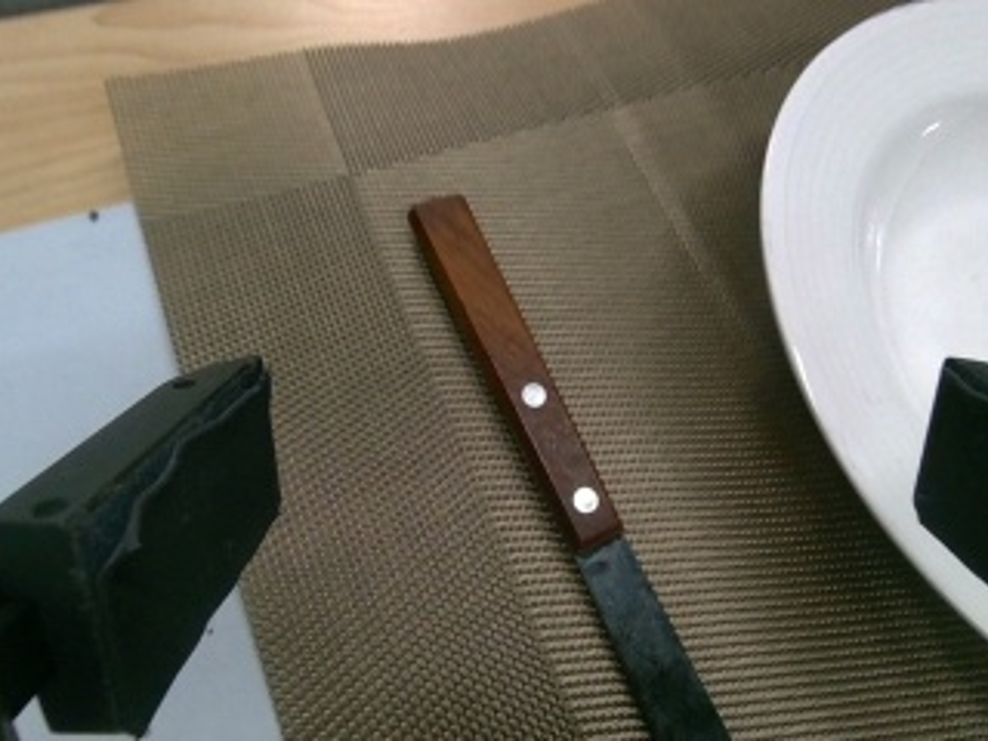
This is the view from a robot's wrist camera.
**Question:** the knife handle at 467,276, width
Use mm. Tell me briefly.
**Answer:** 14 mm

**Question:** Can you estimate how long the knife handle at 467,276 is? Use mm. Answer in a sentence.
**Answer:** It's 99 mm long.

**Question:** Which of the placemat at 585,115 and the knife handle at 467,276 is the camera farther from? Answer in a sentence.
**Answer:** The placemat is the farther one.

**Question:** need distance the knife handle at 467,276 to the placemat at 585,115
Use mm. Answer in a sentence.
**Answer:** They're about 78 mm apart.

